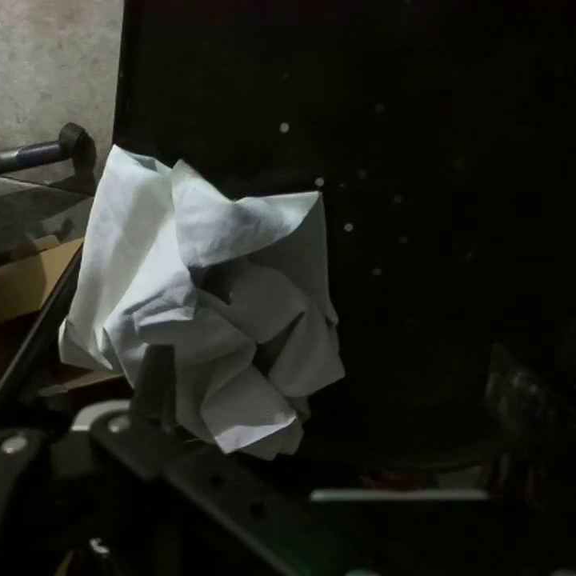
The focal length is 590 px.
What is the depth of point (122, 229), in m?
0.391
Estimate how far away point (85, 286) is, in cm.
42.7
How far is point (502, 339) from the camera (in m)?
0.447
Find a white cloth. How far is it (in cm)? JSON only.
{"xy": [206, 265], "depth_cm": 34.0}
